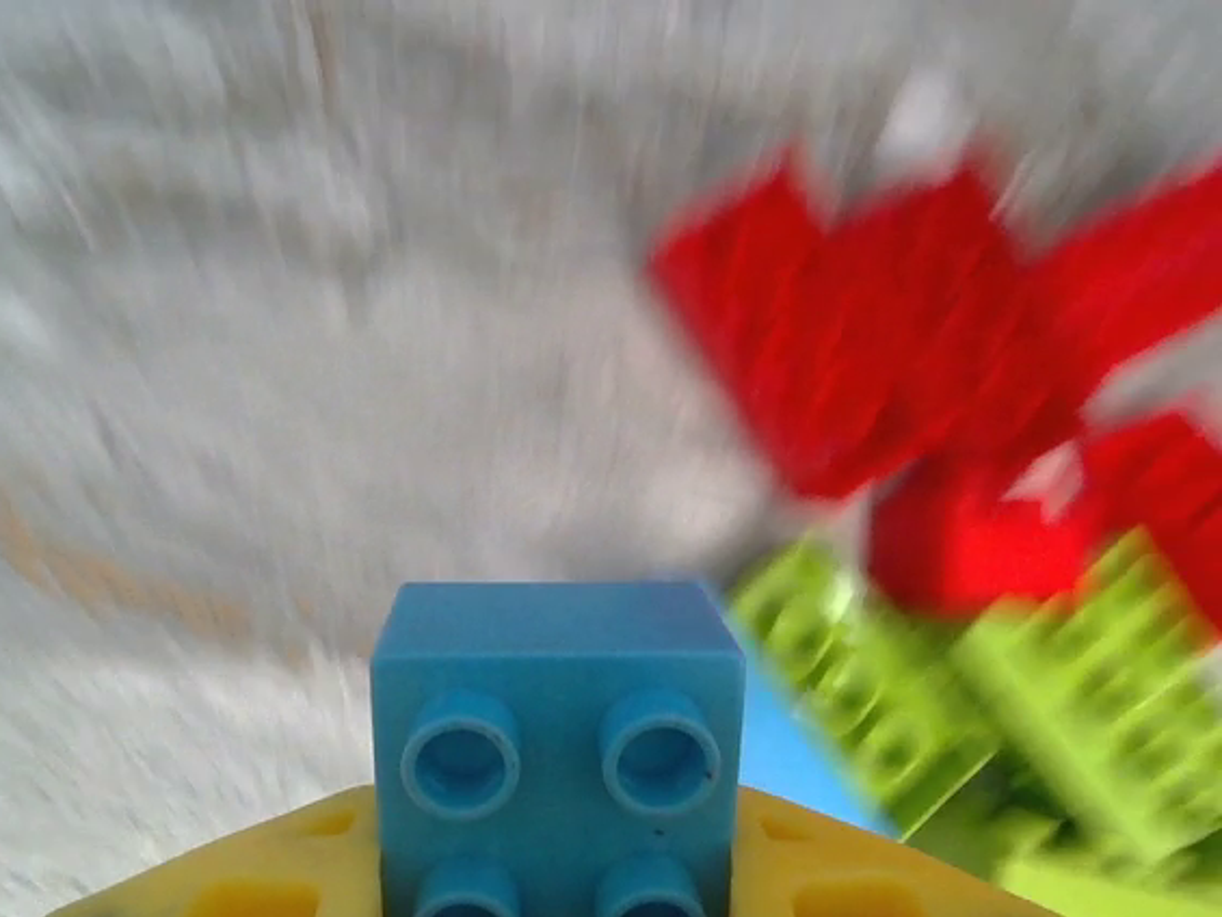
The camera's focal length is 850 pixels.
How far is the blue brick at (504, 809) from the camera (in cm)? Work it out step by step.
Real span ≈ 2.9 cm
Edges: (379, 809), (734, 809)
Span in the image = 734 - 379 = 355 px
Depth = focal length · real span / span in the image = 850 · 2.9 / 355 = 6.9 cm
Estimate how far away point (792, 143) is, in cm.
19.0
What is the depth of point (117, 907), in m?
0.07
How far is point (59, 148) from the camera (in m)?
0.17
